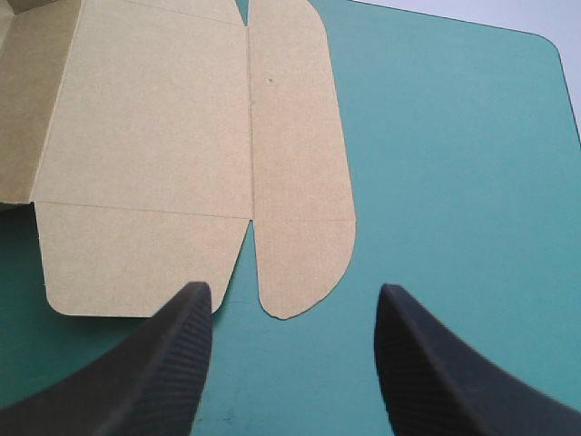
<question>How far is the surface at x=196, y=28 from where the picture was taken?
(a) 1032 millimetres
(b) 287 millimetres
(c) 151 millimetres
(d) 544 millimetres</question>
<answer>d</answer>
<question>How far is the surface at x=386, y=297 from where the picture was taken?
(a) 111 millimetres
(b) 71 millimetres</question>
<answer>a</answer>
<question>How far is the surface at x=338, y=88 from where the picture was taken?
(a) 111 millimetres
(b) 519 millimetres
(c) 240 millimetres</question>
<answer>b</answer>
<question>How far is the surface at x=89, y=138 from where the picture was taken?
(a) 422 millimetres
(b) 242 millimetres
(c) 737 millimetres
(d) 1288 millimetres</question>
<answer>a</answer>
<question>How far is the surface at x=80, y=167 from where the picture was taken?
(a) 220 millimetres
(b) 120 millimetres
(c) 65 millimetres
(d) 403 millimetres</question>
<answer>d</answer>
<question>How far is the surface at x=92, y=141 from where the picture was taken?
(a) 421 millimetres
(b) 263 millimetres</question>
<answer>a</answer>
